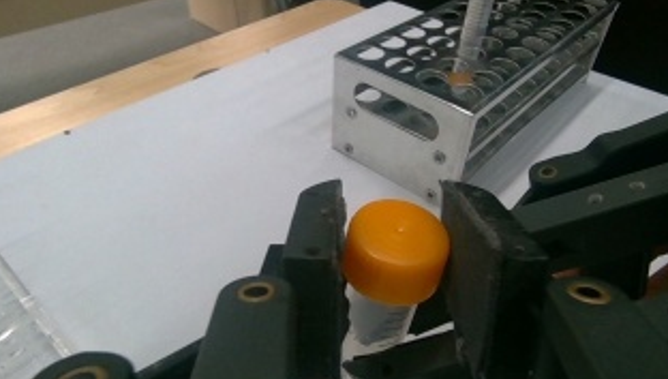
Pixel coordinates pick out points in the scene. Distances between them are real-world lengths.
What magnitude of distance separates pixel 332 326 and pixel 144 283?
205 millimetres

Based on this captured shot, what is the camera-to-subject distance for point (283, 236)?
28.0 centimetres

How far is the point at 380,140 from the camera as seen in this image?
309 mm

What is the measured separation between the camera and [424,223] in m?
0.098

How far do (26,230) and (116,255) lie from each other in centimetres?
6.3

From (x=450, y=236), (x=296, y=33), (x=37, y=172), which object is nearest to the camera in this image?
(x=450, y=236)

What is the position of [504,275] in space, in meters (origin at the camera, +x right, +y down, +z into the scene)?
(0.027, 0.014, 0.072)

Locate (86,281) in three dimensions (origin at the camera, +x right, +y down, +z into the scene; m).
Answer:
(-0.135, 0.050, 0.253)

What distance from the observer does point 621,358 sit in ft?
0.178

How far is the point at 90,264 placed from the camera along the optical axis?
0.860ft

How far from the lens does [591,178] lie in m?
0.128

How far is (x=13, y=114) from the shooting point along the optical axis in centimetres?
41.0

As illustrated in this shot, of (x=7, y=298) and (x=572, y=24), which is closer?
(x=7, y=298)

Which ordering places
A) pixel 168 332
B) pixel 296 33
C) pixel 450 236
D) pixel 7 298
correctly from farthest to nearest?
pixel 296 33 > pixel 168 332 > pixel 7 298 > pixel 450 236

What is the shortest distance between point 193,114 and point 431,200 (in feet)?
0.665

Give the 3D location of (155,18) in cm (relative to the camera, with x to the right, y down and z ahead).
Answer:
(-85.0, -81.3, 227.1)

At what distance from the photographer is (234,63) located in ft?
1.619

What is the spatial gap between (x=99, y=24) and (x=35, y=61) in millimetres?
394

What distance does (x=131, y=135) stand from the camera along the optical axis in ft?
1.166

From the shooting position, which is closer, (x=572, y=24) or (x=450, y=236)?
(x=450, y=236)

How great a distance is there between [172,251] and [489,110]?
200 millimetres

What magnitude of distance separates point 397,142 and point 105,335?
0.198 meters

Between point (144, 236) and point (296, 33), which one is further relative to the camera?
point (296, 33)
